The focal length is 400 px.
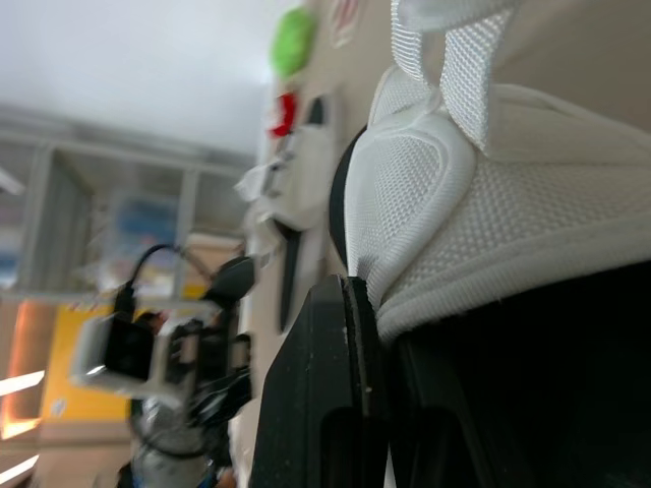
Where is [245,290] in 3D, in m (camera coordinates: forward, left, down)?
(0.290, 0.059, 0.032)

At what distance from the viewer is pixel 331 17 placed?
1.675 ft

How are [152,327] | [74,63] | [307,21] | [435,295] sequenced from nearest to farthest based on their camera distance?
[435,295], [152,327], [307,21], [74,63]

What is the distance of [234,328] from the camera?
0.297 metres

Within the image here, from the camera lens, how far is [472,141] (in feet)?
0.247

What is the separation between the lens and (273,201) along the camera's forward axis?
1.270 ft

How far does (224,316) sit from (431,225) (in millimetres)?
254

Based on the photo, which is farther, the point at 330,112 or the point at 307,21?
the point at 307,21

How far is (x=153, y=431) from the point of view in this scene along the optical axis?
0.323 meters

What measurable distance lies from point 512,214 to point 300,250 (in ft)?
1.153

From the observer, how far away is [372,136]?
0.110 metres

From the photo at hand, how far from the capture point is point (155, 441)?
323 millimetres

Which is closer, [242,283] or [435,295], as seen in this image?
[435,295]

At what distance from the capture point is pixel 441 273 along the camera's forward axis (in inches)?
2.45

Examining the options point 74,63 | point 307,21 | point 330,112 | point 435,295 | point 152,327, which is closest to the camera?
point 435,295

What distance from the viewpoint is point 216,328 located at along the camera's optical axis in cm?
29.6

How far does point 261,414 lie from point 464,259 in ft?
0.129

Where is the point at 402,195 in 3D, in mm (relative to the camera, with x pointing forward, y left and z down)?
(77, -14, -10)

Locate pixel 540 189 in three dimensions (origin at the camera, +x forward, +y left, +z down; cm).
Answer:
(6.5, -3.5, -0.9)

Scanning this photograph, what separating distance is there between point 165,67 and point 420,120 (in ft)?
3.061

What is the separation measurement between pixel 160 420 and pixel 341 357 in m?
0.323

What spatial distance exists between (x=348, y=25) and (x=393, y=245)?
43.8 centimetres

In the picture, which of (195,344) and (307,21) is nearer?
(195,344)
